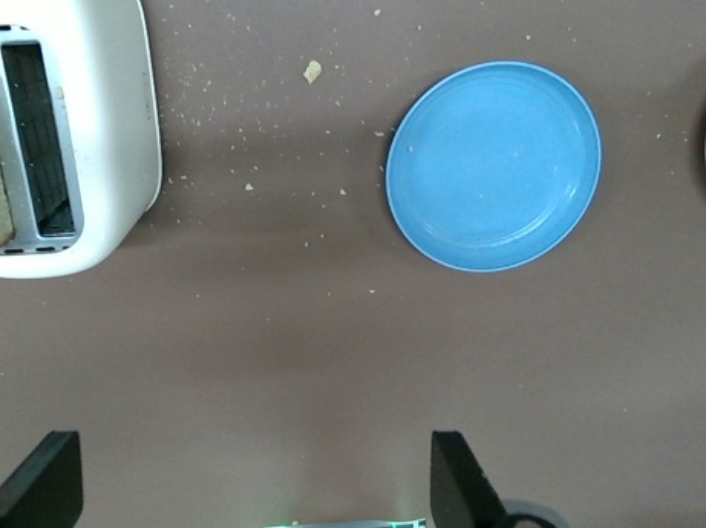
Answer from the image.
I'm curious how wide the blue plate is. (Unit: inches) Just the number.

7.8

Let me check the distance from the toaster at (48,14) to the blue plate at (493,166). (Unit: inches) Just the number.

15.7

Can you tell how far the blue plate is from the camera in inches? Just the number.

22.0

